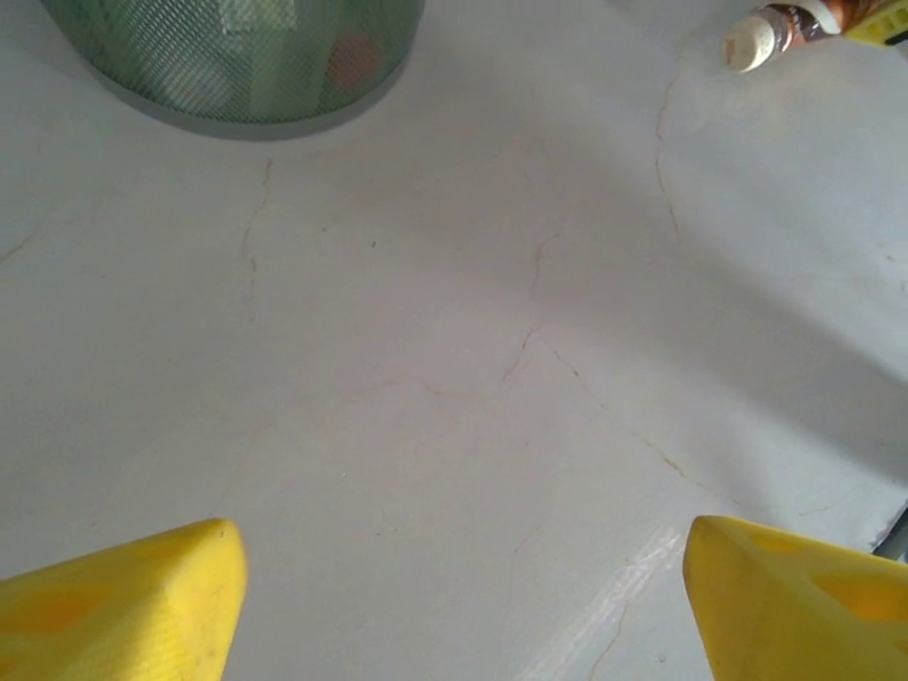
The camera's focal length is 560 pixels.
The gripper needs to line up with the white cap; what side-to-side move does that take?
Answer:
Right by 20.2 centimeters
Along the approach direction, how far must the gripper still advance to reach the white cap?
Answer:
Around 37.3 centimeters
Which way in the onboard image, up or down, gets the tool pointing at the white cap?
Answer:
Up
